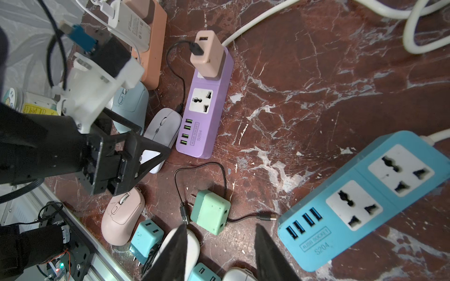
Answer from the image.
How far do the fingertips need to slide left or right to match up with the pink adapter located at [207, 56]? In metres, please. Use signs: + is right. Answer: -0.017
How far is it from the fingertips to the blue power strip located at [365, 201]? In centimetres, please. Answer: 15.2
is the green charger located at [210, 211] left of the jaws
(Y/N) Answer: Y
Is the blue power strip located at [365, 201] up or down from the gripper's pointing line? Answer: down
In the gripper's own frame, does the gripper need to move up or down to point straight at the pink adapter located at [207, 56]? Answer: up
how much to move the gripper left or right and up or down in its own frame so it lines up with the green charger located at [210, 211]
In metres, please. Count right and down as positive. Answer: -0.014, 0.085
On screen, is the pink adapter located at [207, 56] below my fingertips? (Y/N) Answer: N
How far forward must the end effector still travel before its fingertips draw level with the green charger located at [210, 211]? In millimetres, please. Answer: 88
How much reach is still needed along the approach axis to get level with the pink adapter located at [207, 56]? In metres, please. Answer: 0.150
